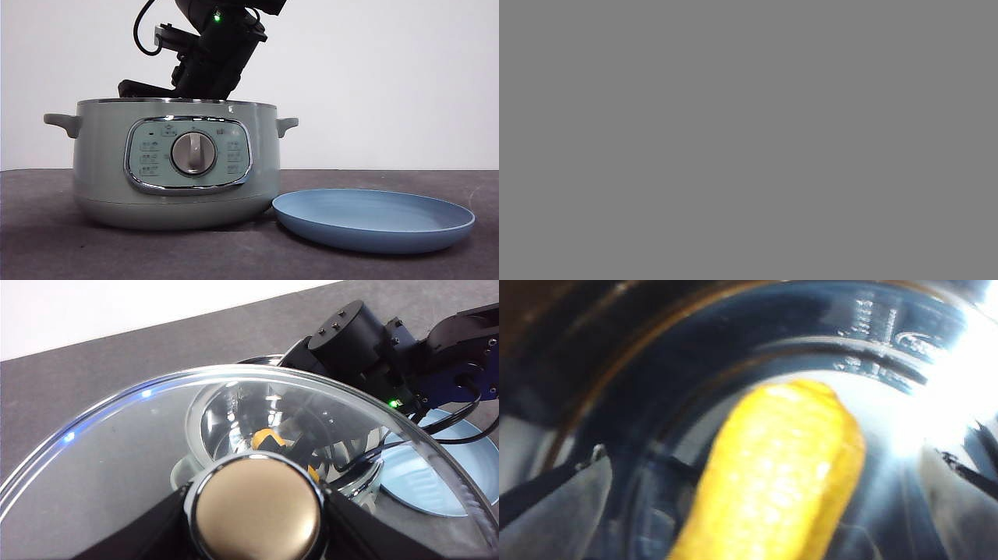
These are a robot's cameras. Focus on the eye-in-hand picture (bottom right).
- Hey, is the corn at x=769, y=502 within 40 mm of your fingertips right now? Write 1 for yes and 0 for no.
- 1
